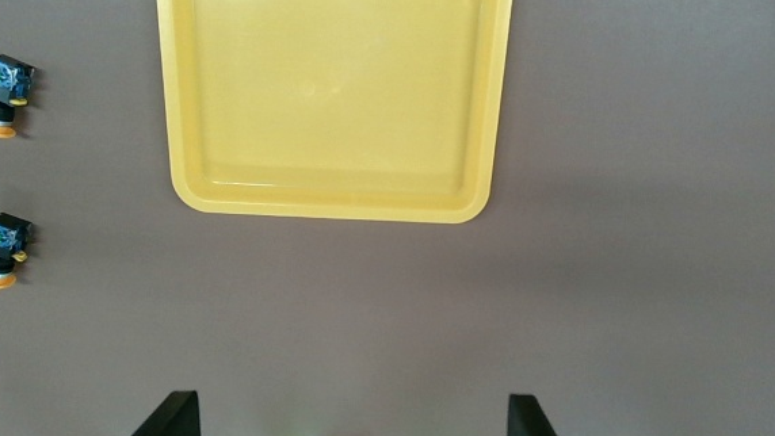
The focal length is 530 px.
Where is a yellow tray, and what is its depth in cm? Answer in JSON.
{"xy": [332, 72], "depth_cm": 54.0}
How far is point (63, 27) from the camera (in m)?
0.521
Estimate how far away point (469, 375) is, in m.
0.665
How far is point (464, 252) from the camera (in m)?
0.609
